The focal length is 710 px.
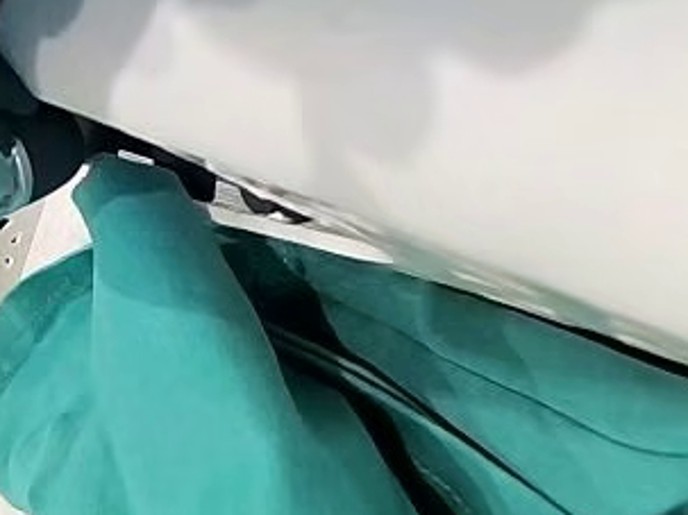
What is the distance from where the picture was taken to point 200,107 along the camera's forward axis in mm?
75

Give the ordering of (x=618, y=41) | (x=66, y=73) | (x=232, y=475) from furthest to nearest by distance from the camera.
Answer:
(x=232, y=475) → (x=66, y=73) → (x=618, y=41)

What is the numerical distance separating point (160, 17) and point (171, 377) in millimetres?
65

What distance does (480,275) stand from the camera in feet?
0.259

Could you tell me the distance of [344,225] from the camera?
83mm

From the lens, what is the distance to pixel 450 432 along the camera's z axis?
0.133 metres

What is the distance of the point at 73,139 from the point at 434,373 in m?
0.076

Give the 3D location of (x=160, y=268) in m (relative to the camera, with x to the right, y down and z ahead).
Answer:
(-0.031, 0.002, 0.118)

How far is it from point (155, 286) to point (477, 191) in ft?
0.226

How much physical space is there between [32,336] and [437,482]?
0.111 metres

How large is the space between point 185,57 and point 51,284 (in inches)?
5.13

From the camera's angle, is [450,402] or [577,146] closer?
[577,146]

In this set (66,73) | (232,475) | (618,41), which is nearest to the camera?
(618,41)

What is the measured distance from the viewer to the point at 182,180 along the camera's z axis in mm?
126

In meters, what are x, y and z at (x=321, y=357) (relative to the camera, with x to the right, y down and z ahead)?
(-0.005, 0.019, 0.140)

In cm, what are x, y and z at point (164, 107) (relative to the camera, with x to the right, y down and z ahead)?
(-2.0, -1.7, 7.8)

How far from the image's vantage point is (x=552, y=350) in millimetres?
126

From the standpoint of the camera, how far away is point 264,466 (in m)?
0.114

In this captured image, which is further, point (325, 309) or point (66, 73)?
point (325, 309)

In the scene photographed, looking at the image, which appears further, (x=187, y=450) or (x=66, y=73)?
(x=187, y=450)

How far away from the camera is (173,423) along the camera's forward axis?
0.388 feet

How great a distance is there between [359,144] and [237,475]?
0.223 feet

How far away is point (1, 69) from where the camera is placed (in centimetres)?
8.4
